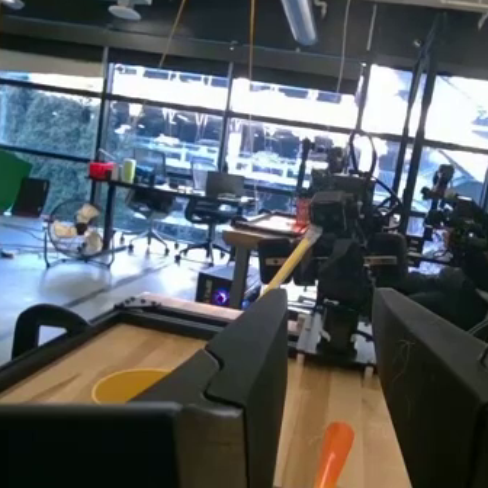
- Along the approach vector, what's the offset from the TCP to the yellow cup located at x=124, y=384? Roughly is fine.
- approximately 0.22 metres
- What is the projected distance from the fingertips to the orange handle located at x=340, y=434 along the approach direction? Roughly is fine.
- approximately 0.17 metres
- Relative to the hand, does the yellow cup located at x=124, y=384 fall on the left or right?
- left
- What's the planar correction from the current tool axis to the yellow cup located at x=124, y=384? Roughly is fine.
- left: 0.15 metres; down: 0.20 metres
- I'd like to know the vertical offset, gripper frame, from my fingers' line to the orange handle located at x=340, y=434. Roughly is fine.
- down: 0.19 metres
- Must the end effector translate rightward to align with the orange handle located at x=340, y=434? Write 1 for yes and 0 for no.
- 1
